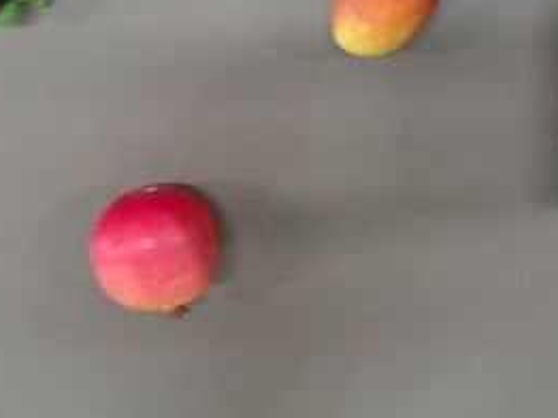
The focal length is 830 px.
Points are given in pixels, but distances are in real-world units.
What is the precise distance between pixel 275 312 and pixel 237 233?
0.216 ft

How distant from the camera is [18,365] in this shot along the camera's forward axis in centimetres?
62.3

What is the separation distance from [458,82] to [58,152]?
0.262 meters

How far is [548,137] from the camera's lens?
514mm

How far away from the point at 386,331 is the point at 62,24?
296 millimetres

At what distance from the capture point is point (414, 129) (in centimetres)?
52.0

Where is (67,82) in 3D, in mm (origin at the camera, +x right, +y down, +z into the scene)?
(-132, -80, 530)

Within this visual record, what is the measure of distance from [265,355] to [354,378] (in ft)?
0.221

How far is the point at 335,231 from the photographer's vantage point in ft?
1.818

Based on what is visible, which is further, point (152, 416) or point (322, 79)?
point (152, 416)

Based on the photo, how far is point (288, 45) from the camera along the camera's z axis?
505mm

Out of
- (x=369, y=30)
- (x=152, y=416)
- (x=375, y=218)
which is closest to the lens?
(x=369, y=30)

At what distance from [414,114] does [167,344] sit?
9.60 inches

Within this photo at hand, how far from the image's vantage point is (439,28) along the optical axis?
1.619ft

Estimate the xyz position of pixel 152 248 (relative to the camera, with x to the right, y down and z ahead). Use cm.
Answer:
(-7.5, 2.3, 50.5)

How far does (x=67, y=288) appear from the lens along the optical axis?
23.34 inches

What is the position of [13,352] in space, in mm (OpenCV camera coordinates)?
(-191, 104, 619)

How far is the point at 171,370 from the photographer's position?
24.11 inches

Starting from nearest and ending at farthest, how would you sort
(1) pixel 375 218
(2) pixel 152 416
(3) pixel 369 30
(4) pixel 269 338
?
1. (3) pixel 369 30
2. (1) pixel 375 218
3. (4) pixel 269 338
4. (2) pixel 152 416

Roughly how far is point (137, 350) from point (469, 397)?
244 mm

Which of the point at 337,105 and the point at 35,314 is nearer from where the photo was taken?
the point at 337,105

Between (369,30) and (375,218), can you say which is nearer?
(369,30)

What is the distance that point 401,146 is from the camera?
526 mm
